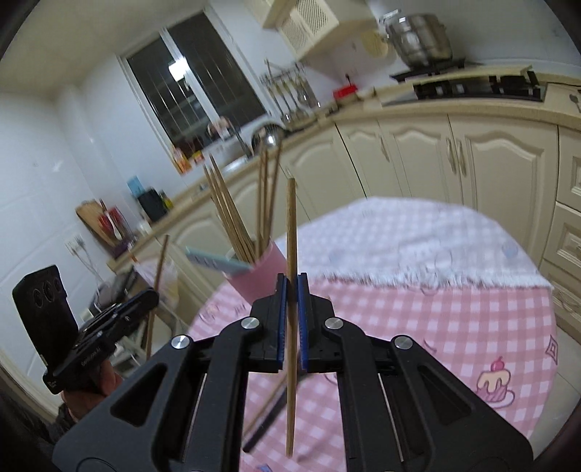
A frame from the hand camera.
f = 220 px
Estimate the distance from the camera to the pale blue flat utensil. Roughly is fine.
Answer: 23cm or so.
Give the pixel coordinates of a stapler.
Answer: I can't spot any stapler.
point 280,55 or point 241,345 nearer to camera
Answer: The closer one is point 241,345.
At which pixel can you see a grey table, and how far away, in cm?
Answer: I don't see a grey table.
